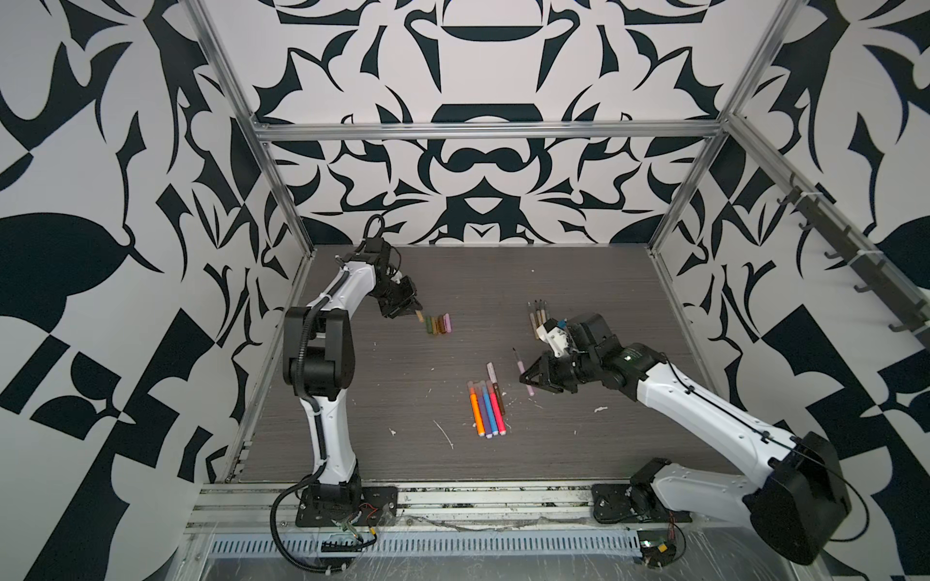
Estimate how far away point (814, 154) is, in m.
0.711
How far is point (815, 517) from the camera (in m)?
0.403
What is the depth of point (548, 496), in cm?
76.5
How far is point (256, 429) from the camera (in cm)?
87.5
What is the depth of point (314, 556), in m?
0.705
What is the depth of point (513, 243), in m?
1.267
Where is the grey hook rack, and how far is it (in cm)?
(881, 281), 55.8 cm
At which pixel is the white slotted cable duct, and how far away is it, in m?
(578, 543), 0.713 m
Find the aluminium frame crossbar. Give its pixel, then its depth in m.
(420, 130), 0.972 m
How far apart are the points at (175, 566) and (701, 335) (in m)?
1.324
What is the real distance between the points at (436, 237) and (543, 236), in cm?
36.6
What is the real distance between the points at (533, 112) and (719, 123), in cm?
47.4
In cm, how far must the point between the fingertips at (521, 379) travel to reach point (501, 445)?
17.5
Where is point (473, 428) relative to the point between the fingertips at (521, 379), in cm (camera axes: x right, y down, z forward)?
-10.2, 13.2, 7.2
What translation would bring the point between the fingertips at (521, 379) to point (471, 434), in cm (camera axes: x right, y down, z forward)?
-10.8, 14.2, 6.4
